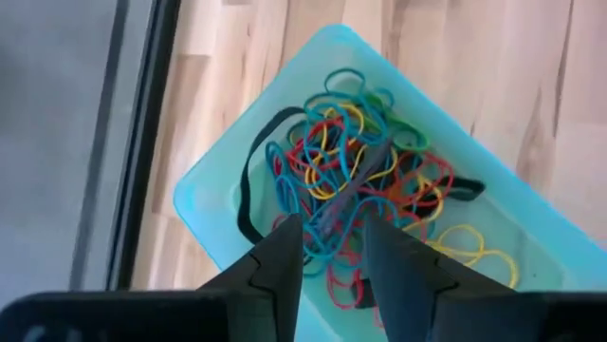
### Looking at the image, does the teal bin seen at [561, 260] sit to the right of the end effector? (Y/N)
Y.

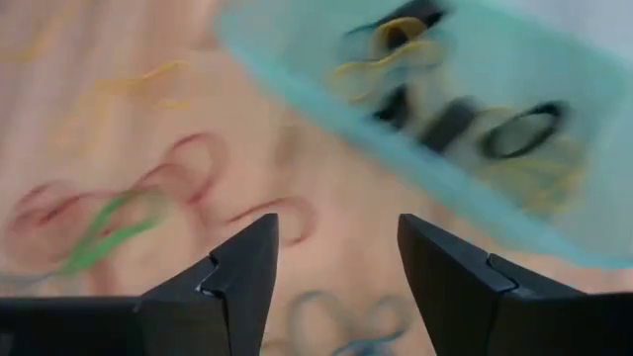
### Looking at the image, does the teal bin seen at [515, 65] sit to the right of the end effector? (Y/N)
Y.

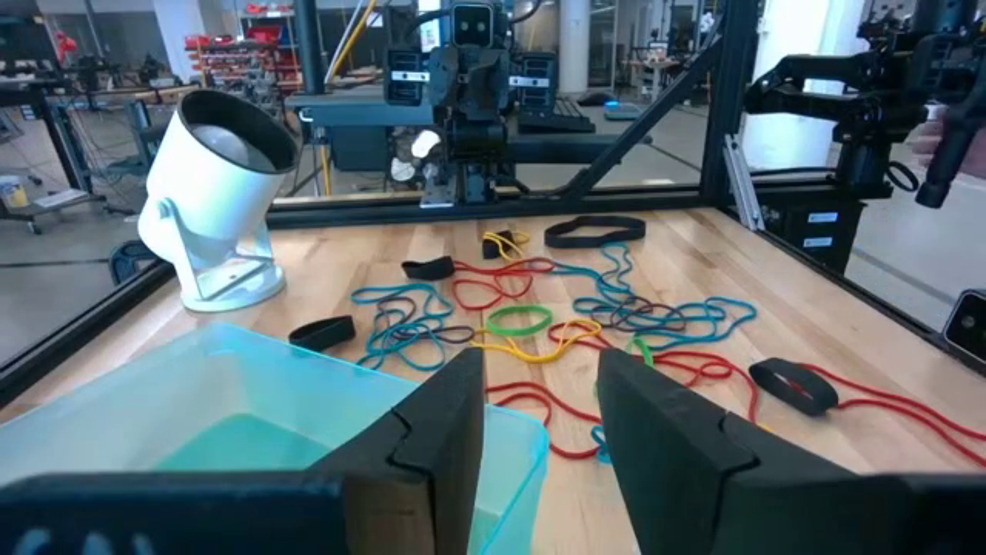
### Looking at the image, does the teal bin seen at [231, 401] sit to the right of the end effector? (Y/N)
N.

